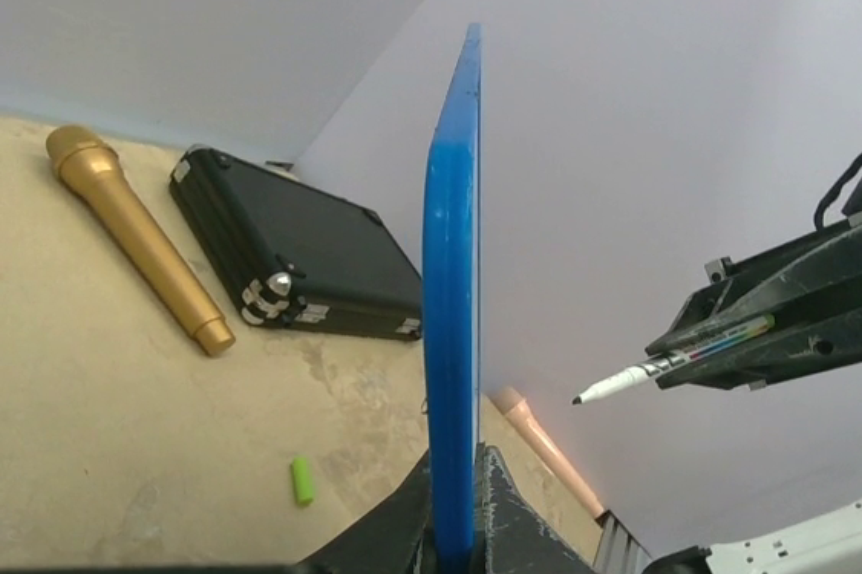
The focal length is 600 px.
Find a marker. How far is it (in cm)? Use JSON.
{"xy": [654, 368], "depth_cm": 28.9}
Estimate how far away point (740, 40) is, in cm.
75.0
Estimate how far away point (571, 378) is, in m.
0.881
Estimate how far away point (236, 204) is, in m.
0.581
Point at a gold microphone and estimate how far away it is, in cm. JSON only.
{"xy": [86, 163], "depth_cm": 49.5}
